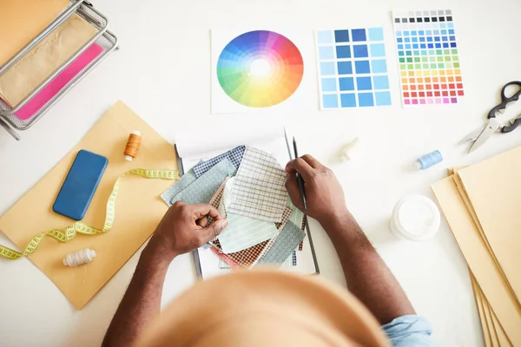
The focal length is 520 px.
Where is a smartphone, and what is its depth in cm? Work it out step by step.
Pixel: (80, 185)
Edges: (65, 216), (95, 153)
Size in the image = sqrt((95 - 65)**2 + (216 - 153)**2) = 70 px
Real size ~ 14.5 cm
Distance = focal length * real size / size in the image = 520 * 14.5 / 70 = 107.7 cm
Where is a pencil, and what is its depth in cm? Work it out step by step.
Pixel: (300, 178)
Edges: (293, 136), (305, 209)
Size in the image = sqrt((305 - 293)**2 + (209 - 136)**2) = 74 px
Real size ~ 14.7 cm
Distance = focal length * real size / size in the image = 520 * 14.7 / 74 = 103.3 cm
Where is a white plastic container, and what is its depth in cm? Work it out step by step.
Pixel: (415, 219)
Edges: (391, 225), (438, 212)
Size in the image = sqrt((438 - 391)**2 + (225 - 212)**2) = 49 px
Real size ~ 9.4 cm
Distance = focal length * real size / size in the image = 520 * 9.4 / 49 = 99.8 cm
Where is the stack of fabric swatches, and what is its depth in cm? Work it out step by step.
Pixel: (245, 206)
Edges: (203, 161), (295, 264)
Size in the image = sqrt((295 - 203)**2 + (264 - 161)**2) = 138 px
Real size ~ 28.0 cm
Distance = focal length * real size / size in the image = 520 * 28.0 / 138 = 105.5 cm
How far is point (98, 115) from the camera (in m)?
1.122
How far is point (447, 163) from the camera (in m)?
1.068
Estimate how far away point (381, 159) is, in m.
1.075
